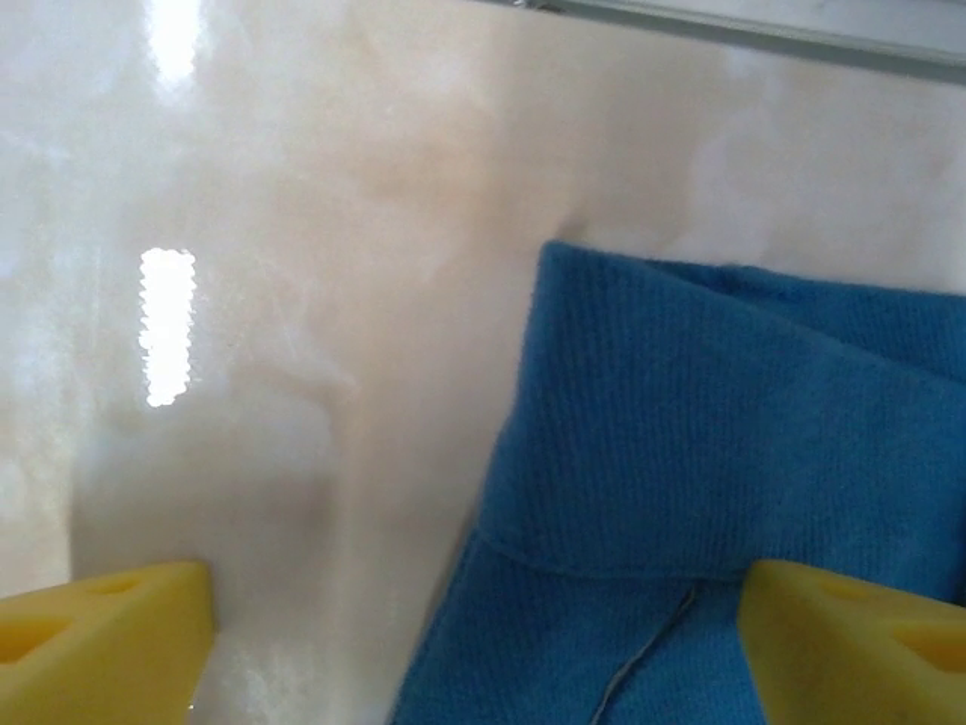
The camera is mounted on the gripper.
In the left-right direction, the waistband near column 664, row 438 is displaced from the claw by 3cm right.
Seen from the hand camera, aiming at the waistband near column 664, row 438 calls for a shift up.
